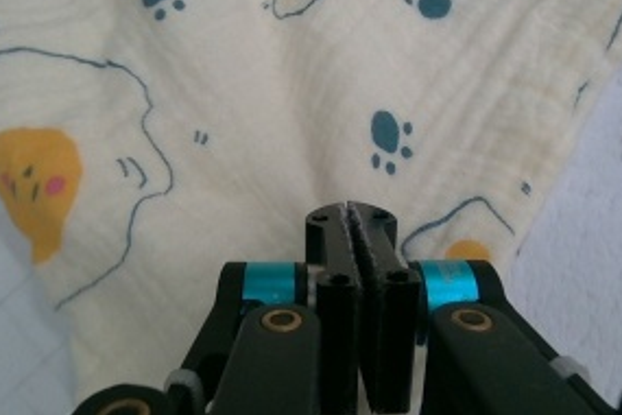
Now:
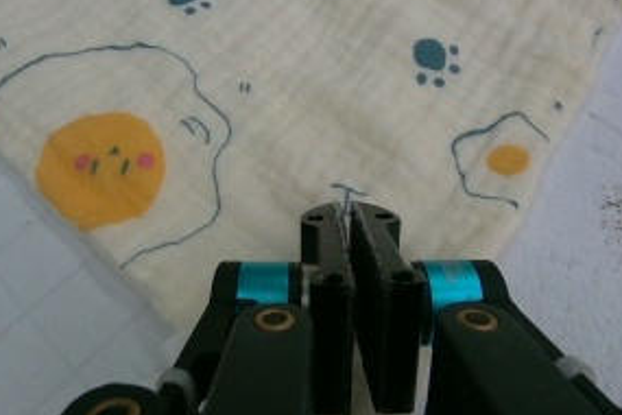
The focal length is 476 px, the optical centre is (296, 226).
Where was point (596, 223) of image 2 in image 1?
[617, 155]
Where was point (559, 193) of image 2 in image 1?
[582, 126]
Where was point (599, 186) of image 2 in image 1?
out of view
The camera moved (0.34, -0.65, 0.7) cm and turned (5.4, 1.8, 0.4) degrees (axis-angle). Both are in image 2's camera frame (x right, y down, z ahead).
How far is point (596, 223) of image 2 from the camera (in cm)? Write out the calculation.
Match in image 1: (617, 155)
Lens distortion: small
Corrected for the turn = (617, 155) rotated by (-5.4, -1.8, -0.4) degrees = (592, 199)
Shift in y = 199 - 223 = -24 px
Pixels from centre = 199 - 226 = -27 px
Depth = (focal length × move down - pixels from centre × move ahead) / shift = (476 × (-0.65) - (-27) × 0.7) / (-24) = (-309.4 - (-18.9)) / (-24) = -290.5 / (-24) = 12.1 cm
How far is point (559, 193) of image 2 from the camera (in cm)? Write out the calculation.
Match in image 1: (582, 126)
Lens distortion: small
Corrected for the turn = (582, 126) rotated by (-5.4, -1.8, -0.4) degrees = (557, 172)
Shift in y = 172 - 193 = -21 px
Pixels from centre = 172 - 226 = -54 px
Depth = (focal length × move down - pixels from centre × move ahead) / shift = (476 × (-0.65) - (-54) × 0.7) / (-21) = (-309.4 - (-37.8)) / (-21) = -271.6 / (-21) = 12.9 cm
